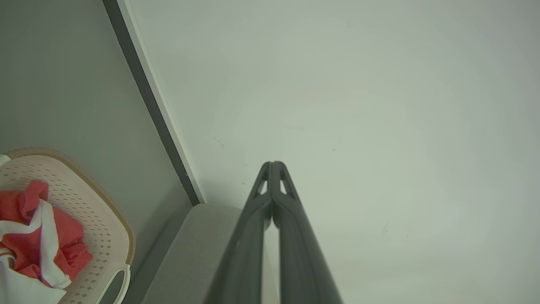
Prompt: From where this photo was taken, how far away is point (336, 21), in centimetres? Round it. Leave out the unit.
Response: 41

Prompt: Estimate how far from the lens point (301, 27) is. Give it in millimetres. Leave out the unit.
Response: 419

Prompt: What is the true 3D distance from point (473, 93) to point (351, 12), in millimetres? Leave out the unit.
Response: 331

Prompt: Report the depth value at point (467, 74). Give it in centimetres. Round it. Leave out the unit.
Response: 42

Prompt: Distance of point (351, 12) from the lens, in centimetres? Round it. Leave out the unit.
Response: 39

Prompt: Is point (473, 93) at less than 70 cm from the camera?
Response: yep

